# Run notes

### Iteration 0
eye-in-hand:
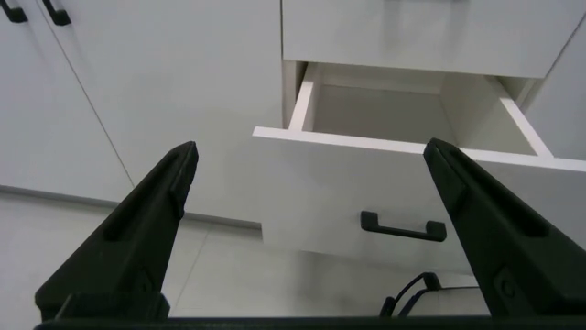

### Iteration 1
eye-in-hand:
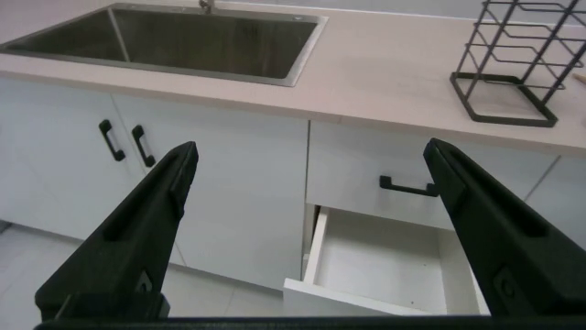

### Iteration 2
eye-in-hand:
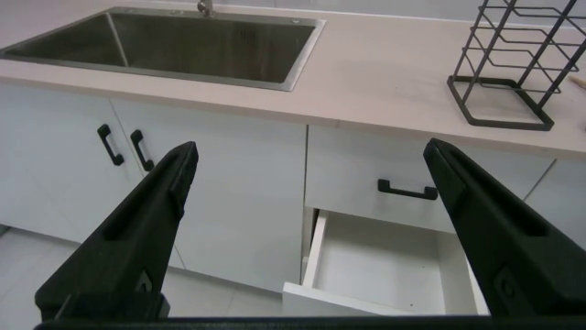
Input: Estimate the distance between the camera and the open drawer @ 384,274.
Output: 0.716 metres
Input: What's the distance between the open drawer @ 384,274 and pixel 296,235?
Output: 0.231 metres
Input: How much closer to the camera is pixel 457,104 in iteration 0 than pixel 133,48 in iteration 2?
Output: 0.367 metres
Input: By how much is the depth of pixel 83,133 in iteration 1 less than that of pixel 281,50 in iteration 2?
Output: 0.194 metres
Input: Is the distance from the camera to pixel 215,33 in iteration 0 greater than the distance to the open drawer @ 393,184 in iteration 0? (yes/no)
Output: yes
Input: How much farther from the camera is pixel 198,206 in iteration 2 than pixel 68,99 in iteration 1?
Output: 0.124 metres
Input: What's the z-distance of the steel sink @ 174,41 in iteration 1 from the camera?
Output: 0.927 metres
